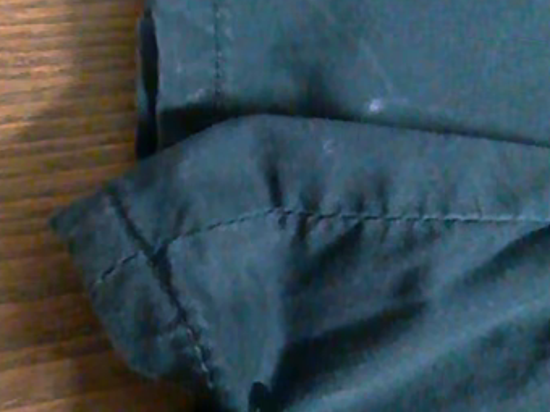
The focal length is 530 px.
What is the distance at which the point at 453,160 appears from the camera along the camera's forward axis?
0.13 m

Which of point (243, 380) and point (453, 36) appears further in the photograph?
point (453, 36)

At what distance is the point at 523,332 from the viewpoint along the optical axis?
128 millimetres

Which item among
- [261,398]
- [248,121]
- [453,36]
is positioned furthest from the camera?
[453,36]

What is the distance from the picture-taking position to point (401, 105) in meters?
0.12

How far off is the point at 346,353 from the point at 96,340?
0.05 meters

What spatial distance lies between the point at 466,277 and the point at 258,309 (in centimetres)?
5.0

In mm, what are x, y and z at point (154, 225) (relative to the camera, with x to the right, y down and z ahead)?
(-22, 4, 94)

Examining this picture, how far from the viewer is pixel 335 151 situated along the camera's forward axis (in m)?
0.11

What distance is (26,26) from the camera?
0.09 m

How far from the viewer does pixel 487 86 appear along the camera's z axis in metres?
0.14

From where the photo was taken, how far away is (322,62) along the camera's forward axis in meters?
0.12

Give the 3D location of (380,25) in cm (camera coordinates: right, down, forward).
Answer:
(2.4, -4.2, 12.4)

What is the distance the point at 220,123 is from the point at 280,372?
51 mm

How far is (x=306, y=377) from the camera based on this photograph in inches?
4.11

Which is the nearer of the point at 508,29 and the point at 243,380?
the point at 243,380

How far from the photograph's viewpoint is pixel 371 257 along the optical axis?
0.376ft

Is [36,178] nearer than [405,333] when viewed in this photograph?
Yes

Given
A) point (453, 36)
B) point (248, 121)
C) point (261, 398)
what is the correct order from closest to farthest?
point (261, 398)
point (248, 121)
point (453, 36)

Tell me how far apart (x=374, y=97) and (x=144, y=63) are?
53 millimetres

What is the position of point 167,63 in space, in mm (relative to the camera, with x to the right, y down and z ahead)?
(-21, -28, 102)

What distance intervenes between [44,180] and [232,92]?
0.134 ft

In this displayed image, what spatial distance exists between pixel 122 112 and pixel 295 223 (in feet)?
0.13
